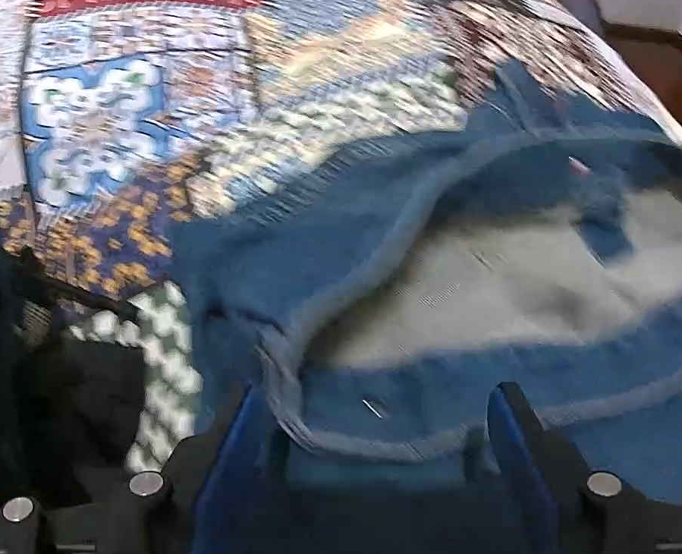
- What's the camera's distance to the spot at pixel (x=120, y=171)? Roughly is fine.
- 348 mm.
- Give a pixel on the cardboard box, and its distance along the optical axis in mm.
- Cardboard box not found.
- Is the patchwork cover near (x=193, y=75) in excess of 200 mm from the lens? True or false?
- True.
- How far away does the spot at pixel (x=535, y=85) sit from the point where this was shot? Roughly is fine.
- 272 mm.
